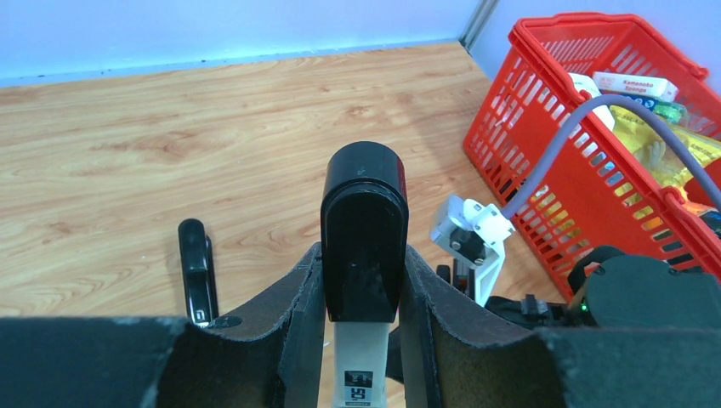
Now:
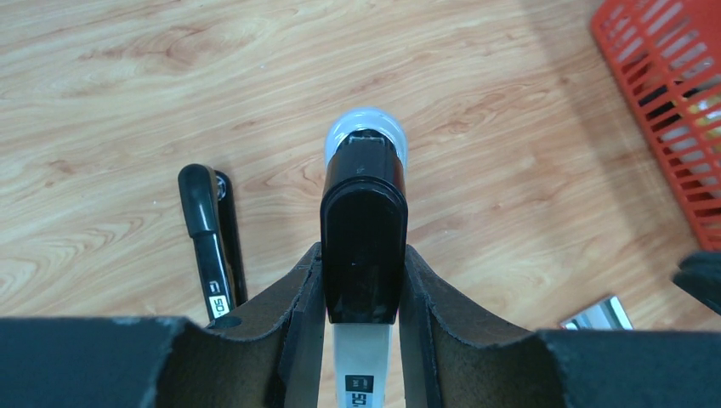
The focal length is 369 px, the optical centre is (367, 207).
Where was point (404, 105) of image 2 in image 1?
hidden
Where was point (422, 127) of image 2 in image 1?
hidden
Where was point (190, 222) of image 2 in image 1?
[186, 262]
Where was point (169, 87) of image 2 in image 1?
[164, 172]
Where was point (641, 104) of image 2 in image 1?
[501, 192]
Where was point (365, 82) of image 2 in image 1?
[315, 175]
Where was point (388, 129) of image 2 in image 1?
hidden
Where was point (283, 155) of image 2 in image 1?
[254, 223]
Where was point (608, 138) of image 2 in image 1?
hidden
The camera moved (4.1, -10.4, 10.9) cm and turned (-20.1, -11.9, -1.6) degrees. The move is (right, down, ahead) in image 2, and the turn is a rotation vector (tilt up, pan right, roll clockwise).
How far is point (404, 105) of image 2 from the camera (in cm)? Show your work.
In image 1: hidden, so can't triangulate
Depth by eye ≈ 41.1 cm
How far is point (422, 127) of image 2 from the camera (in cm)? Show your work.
In image 1: hidden, so can't triangulate
Depth by eye ≈ 40.9 cm
